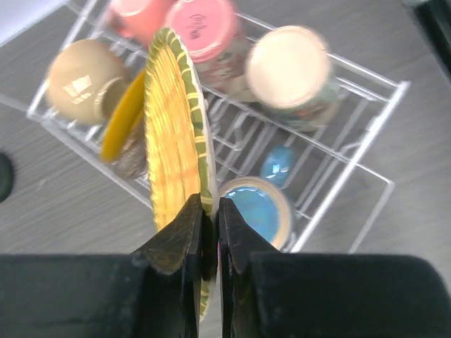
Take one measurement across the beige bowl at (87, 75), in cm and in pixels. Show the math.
Actual span ≈ 10.4 cm
Edges: (65, 115), (107, 46)
Apparent span = sqrt((107 - 65)^2 + (115 - 46)^2) = 81 px
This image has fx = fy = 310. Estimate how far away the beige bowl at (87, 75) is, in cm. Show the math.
Distance from the camera = focal length * actual span / apparent span = 310 * 10.4 / 81 = 39.8 cm
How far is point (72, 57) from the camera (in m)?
0.37
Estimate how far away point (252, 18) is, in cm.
47.9
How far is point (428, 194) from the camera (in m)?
0.39
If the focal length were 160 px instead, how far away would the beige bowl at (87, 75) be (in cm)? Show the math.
Distance from the camera = focal length * actual span / apparent span = 160 * 10.4 / 81 = 20.5 cm
